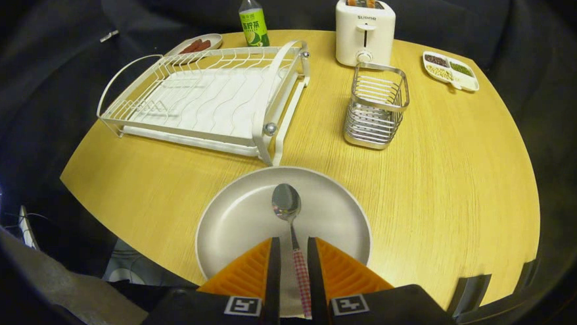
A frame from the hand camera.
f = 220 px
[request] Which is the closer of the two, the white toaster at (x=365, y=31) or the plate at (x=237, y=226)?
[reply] the plate
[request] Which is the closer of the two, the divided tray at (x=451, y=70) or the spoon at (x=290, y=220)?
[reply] the spoon
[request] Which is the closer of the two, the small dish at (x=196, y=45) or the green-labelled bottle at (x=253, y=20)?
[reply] the green-labelled bottle
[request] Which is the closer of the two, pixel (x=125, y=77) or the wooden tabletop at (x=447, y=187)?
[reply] the wooden tabletop at (x=447, y=187)
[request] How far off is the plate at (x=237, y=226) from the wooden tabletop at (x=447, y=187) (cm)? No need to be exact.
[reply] 28 centimetres
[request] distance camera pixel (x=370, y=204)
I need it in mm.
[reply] 239 millimetres
